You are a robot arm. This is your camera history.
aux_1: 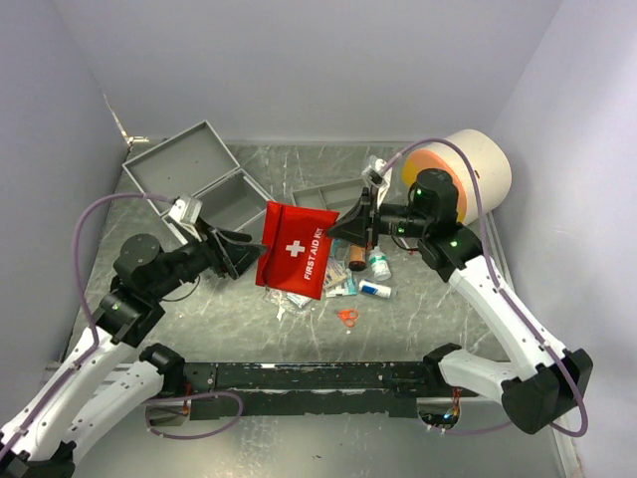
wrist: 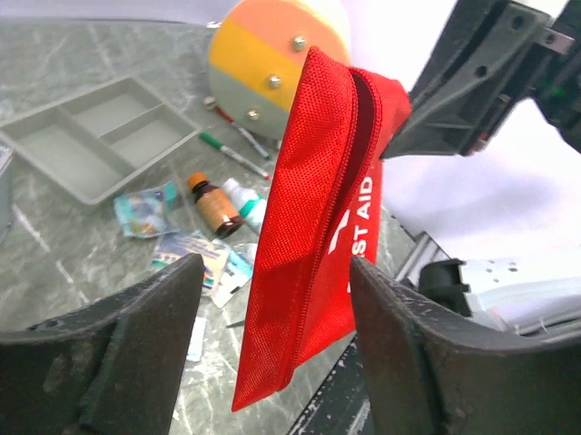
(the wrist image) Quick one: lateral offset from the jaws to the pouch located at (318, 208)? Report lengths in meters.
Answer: 0.011 metres to the right.
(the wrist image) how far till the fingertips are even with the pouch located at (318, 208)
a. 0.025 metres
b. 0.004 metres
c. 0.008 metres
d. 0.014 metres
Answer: a
